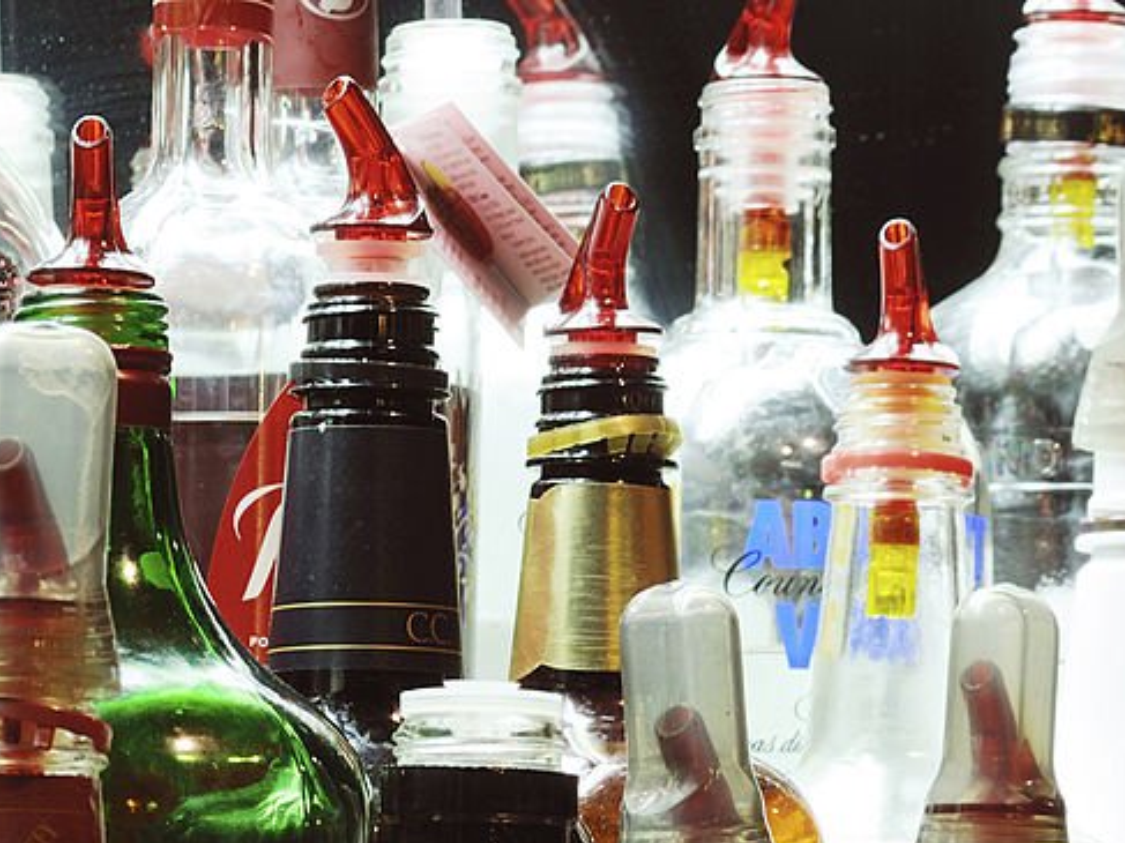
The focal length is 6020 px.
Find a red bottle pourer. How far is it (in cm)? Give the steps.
Pixel: (373, 197)
Opposite edges: (354, 81), (382, 280)
Apparent size = √((382 − 354)² + (280 − 81)²) = 201 px
Physical size ≈ 4.4 cm
Depth = focal length × physical size ÷ apparent size = 6020 × 4.4 ÷ 201 = 131.8 cm
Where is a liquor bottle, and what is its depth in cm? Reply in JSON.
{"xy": [199, 742], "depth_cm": 122.5}
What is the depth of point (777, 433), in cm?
165.3
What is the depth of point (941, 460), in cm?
141.5
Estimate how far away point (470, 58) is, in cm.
170.1
